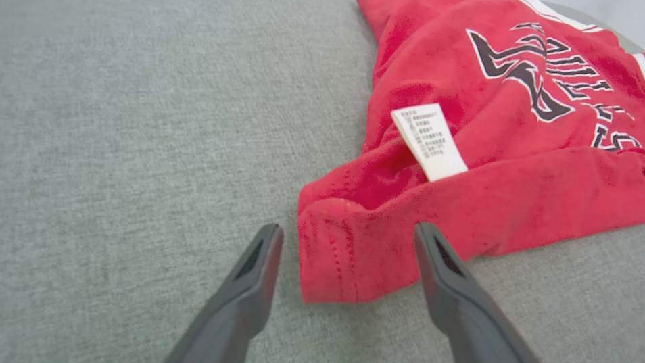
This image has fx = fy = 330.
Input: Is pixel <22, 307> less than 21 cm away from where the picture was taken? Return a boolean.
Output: True
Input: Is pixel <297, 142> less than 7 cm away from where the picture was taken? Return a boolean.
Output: False
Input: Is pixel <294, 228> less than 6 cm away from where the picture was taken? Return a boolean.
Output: False
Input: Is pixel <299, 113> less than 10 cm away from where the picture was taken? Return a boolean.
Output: False
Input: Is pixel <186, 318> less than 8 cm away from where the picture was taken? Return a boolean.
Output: False
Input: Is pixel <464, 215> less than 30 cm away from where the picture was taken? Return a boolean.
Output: True
